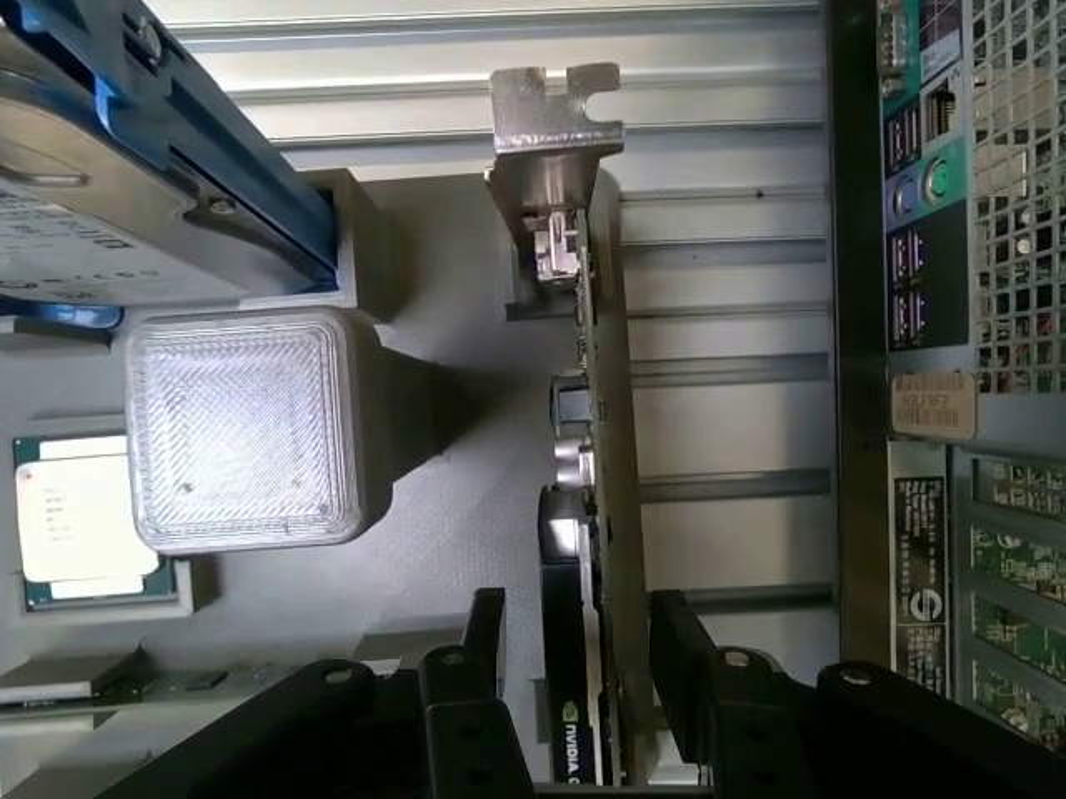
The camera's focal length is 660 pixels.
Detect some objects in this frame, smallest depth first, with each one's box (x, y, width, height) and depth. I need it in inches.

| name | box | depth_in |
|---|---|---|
| clear plastic box | [127, 308, 264, 246] | 3.0 |
| hard drive | [0, 2, 336, 304] | 4.2 |

